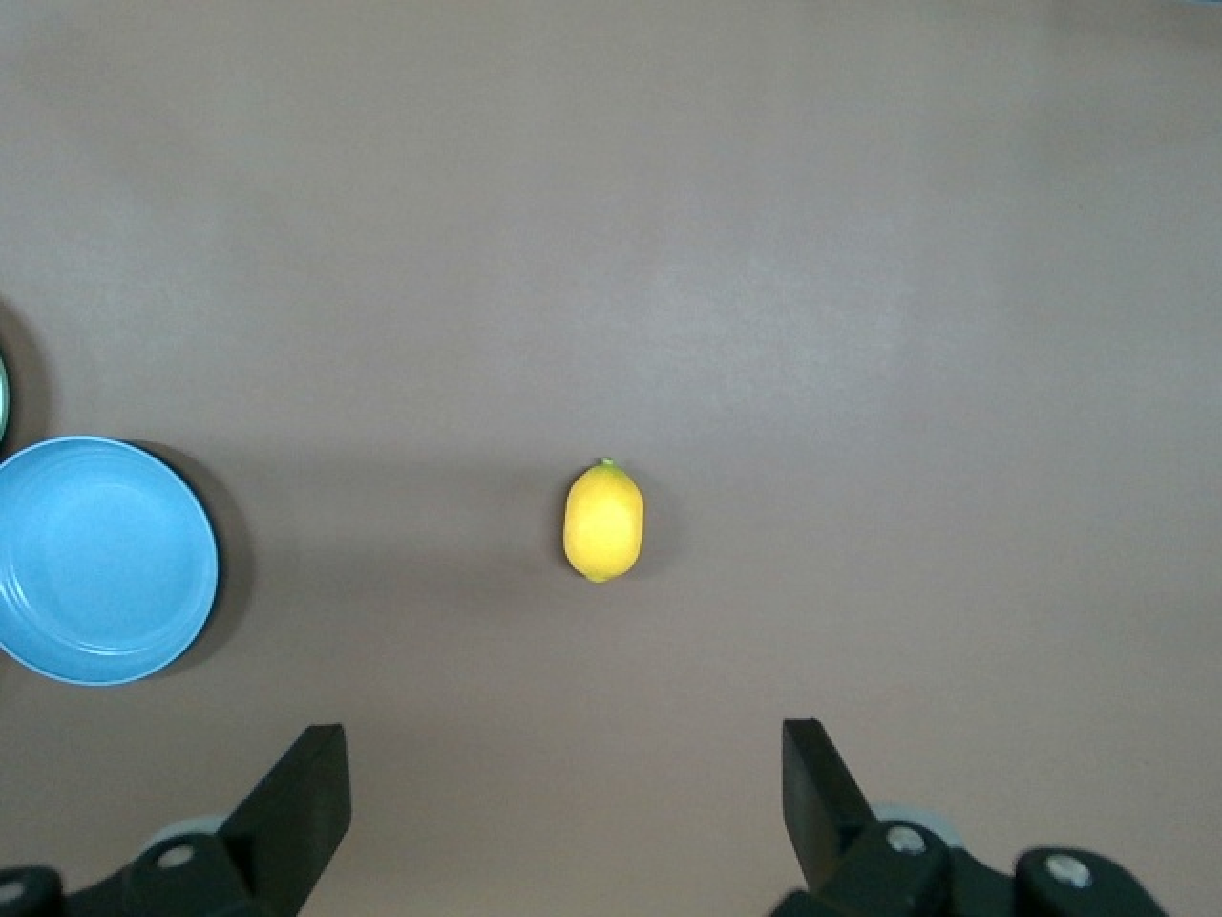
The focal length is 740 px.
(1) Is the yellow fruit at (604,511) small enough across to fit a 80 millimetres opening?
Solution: yes
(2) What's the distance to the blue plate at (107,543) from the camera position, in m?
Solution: 0.590
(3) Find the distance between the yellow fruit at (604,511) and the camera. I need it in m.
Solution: 0.539
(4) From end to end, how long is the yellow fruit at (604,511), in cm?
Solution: 9.2
